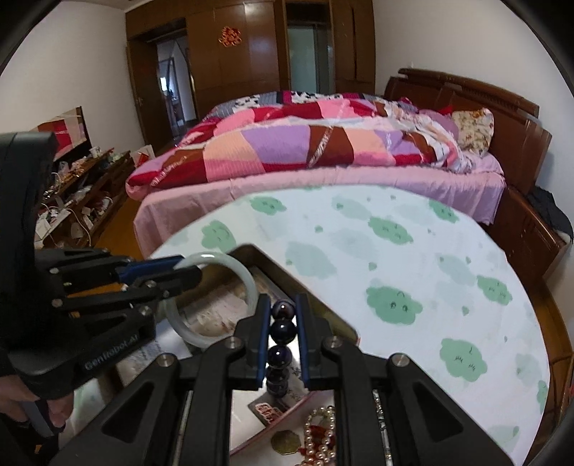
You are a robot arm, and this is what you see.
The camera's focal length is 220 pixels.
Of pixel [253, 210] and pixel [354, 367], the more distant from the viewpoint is pixel [253, 210].
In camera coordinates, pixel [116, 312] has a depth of 8.4 centimetres.
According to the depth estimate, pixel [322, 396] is 15.0 centimetres from the camera.
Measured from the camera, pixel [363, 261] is 25.3 centimetres away.
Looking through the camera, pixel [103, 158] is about 134.8 centimetres away.
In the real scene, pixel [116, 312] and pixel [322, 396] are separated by 16.4 centimetres, point to point.
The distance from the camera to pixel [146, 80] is 223.9 centimetres.
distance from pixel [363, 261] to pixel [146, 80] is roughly 393.8 centimetres
